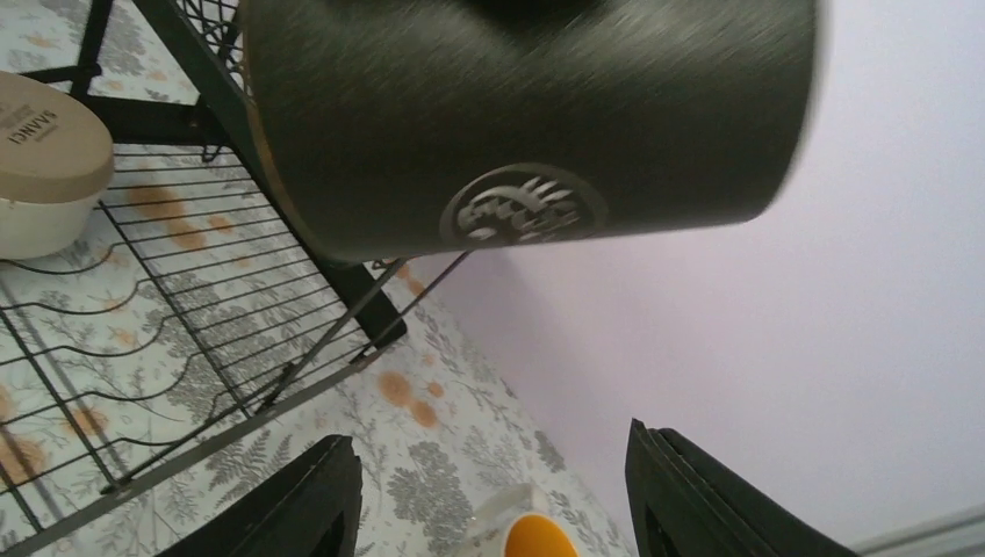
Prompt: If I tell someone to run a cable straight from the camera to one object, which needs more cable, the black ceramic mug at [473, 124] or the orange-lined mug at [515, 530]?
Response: The orange-lined mug

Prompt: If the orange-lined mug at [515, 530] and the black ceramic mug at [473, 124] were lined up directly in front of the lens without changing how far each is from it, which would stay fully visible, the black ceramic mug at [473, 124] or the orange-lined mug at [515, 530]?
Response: The black ceramic mug

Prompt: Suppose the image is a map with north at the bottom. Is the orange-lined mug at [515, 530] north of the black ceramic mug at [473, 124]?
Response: Yes

